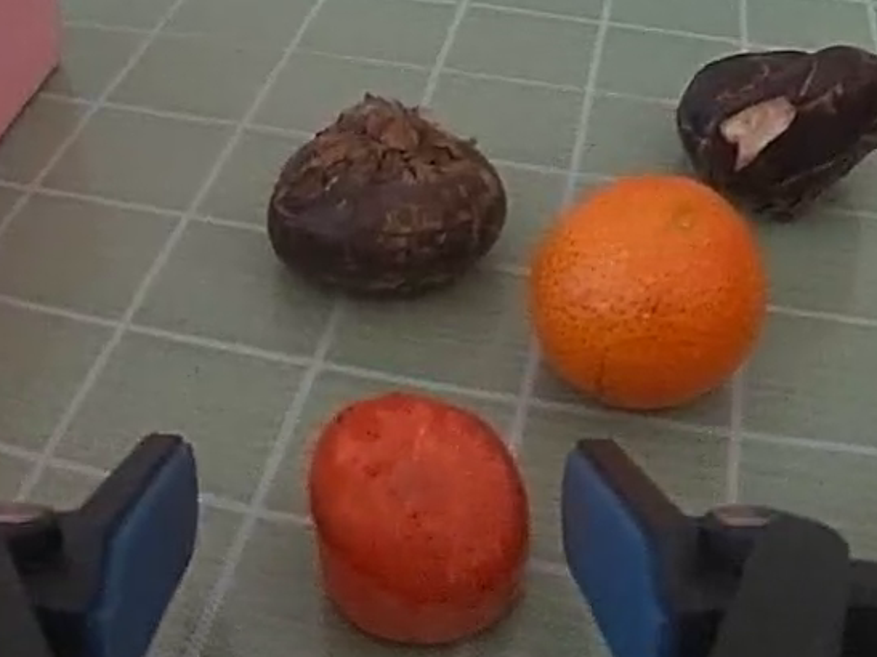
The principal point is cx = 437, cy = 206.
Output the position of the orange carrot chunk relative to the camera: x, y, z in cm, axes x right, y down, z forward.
(0.4, 4.2, 14.8)

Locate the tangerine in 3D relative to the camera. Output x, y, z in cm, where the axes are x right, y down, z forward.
(3.8, 1.5, 17.2)

